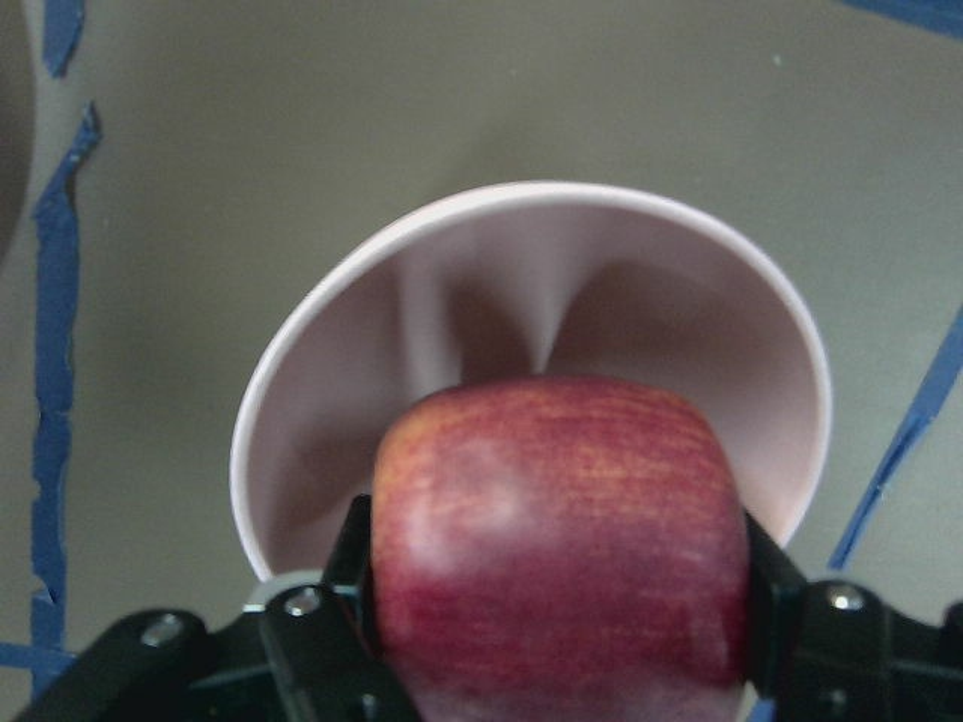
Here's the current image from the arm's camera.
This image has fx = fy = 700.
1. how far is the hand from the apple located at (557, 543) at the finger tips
The apple located at (557, 543) is 43 mm away.
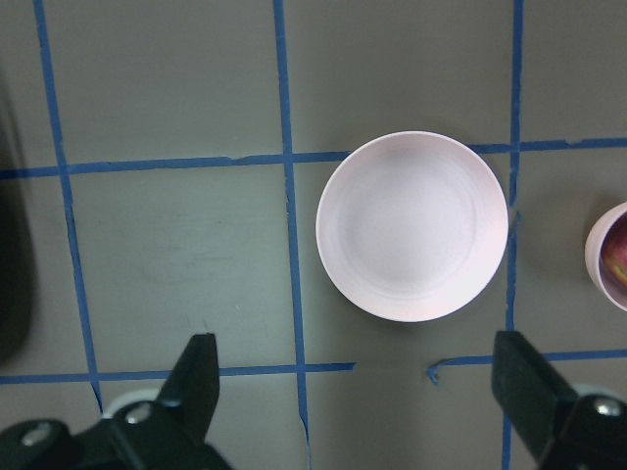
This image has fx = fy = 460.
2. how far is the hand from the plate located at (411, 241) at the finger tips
The plate is 339 mm away.
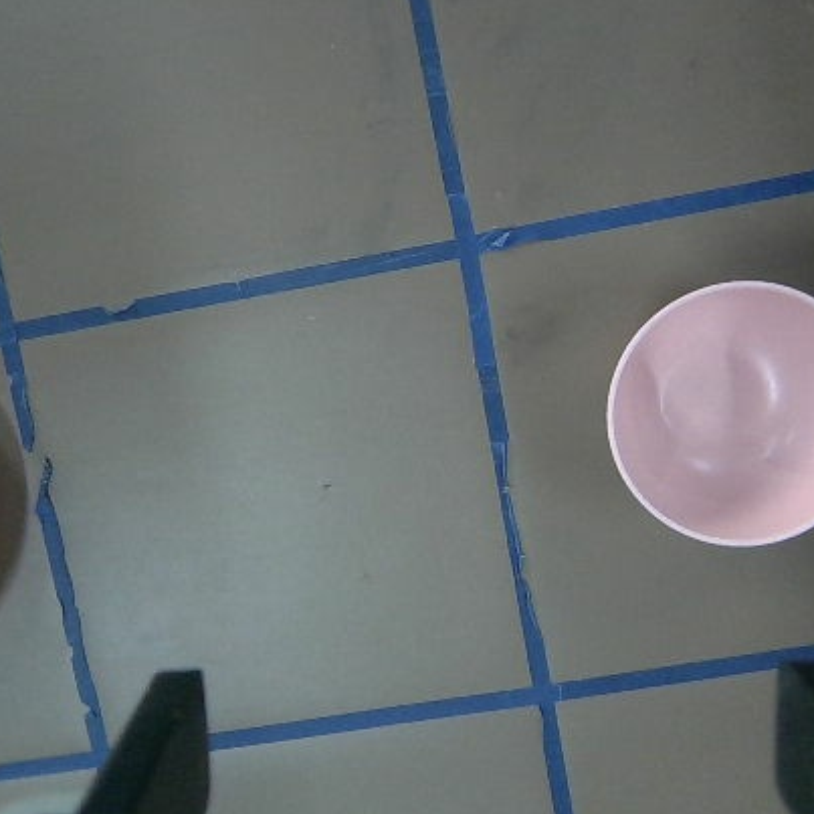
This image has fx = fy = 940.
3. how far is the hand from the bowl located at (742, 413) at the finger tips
The bowl is 330 mm away.
